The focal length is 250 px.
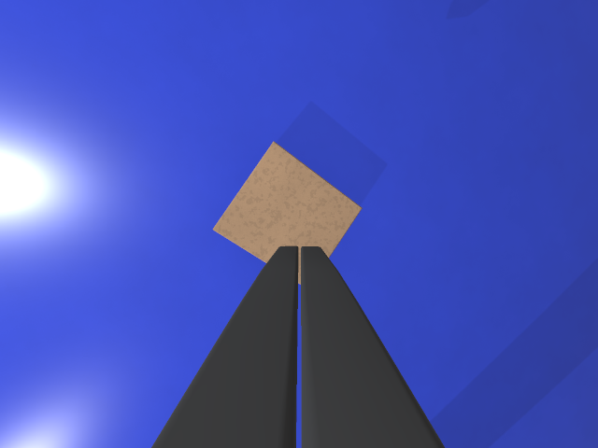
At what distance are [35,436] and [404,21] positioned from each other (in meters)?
0.46

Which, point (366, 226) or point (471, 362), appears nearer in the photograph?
point (366, 226)

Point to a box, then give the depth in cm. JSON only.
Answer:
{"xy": [286, 209], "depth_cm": 18.7}

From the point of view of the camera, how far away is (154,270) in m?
0.20

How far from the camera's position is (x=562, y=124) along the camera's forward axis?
0.27 meters

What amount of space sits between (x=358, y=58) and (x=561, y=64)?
0.739 ft

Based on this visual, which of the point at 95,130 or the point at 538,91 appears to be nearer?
the point at 95,130

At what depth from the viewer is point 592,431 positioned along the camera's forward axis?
1.042ft

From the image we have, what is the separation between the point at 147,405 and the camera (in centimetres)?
20.7

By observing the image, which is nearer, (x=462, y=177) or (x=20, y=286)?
(x=20, y=286)

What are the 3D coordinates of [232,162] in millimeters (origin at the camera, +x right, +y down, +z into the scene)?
(-55, -50, 203)

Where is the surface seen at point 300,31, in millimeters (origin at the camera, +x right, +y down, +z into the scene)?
(1, -159, 204)

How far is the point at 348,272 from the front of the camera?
232 millimetres

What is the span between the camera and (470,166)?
247mm

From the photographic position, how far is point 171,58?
0.617ft

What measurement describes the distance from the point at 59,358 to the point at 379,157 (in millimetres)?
310

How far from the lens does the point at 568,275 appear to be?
286 millimetres

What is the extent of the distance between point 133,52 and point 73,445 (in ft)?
1.02
